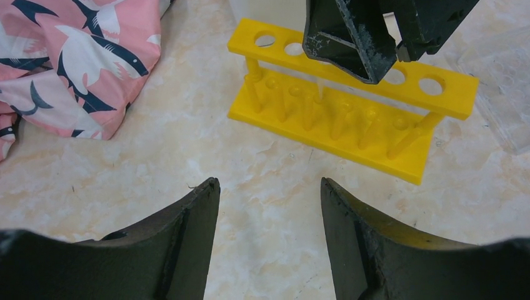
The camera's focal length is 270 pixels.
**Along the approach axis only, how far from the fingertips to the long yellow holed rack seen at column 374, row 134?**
Approximately 12.8 centimetres

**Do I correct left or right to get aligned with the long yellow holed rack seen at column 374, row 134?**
Right

